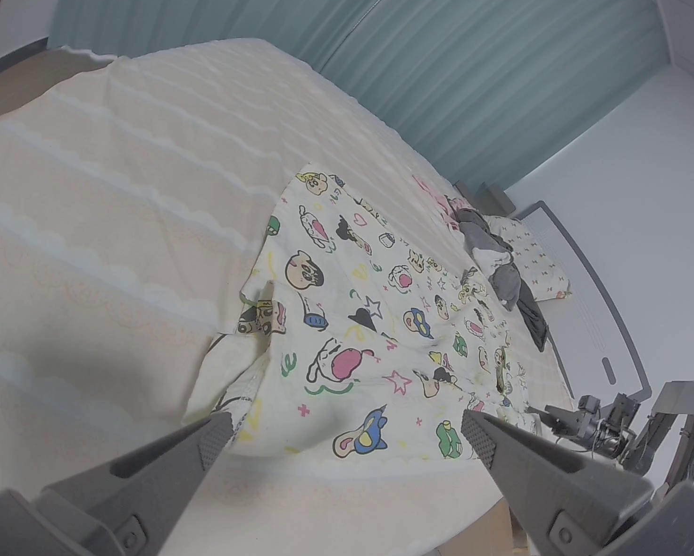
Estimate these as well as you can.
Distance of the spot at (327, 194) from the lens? about 33.2 centimeters
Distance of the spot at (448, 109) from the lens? about 130.2 centimeters
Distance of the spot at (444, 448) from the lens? about 19.9 centimeters
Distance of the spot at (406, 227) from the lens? about 46.2 centimeters
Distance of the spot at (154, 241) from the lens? about 14.6 centimeters
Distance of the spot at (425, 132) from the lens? about 143.3 centimeters
